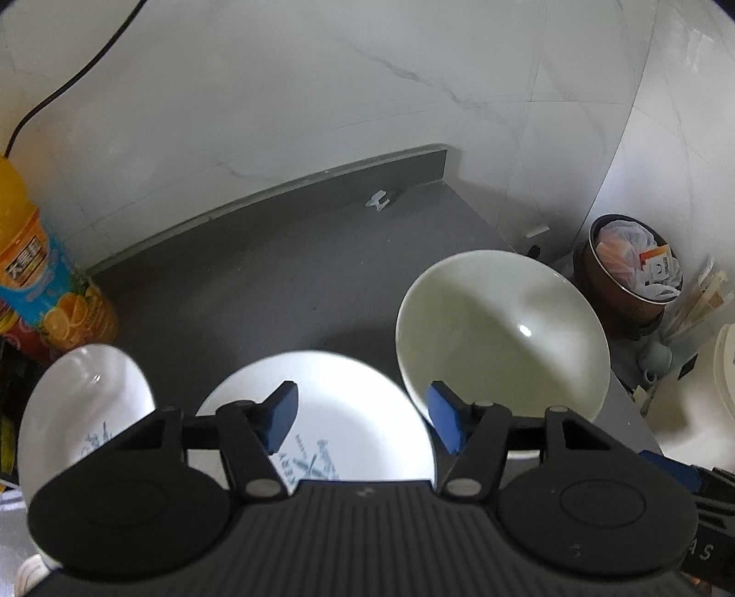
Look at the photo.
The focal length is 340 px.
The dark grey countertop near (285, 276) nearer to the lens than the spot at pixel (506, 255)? No
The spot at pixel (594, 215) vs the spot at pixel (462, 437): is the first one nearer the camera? No
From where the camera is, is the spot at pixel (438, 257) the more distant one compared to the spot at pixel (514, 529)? Yes
